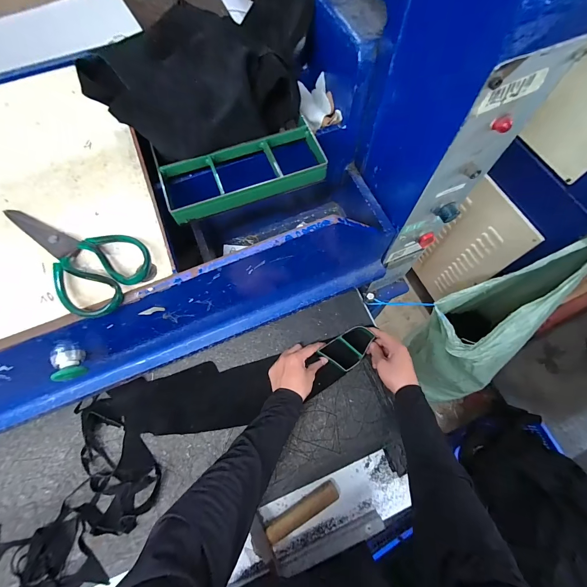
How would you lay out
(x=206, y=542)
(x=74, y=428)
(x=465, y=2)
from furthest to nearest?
(x=74, y=428) → (x=206, y=542) → (x=465, y=2)

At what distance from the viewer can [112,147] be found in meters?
0.404

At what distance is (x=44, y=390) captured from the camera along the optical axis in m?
0.453

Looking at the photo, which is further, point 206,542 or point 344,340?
point 344,340

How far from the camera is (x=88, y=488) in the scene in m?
0.532

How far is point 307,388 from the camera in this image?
54.4cm

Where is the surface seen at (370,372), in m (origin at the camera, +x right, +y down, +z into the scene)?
(0.158, 0.163, 0.606)

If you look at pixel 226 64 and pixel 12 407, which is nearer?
pixel 226 64

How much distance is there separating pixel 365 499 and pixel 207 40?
756mm

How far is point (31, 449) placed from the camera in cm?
55.1

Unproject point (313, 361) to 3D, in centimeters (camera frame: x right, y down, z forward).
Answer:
(4.0, 13.6, 58.8)

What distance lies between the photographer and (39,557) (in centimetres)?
48.3

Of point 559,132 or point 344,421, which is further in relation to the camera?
point 559,132

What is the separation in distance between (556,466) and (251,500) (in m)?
1.211

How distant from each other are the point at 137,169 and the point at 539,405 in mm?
1897

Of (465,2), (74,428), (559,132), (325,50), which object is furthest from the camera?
(559,132)

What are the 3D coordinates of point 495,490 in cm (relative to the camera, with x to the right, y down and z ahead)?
(72.4, 70.8, 105.3)

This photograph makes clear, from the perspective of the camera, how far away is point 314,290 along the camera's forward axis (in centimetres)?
52.4

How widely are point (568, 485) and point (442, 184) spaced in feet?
4.007

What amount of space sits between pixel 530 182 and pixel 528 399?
1.157 metres

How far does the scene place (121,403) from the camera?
57.0cm

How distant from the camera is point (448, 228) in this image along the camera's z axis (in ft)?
4.063

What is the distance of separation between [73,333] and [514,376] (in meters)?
1.877
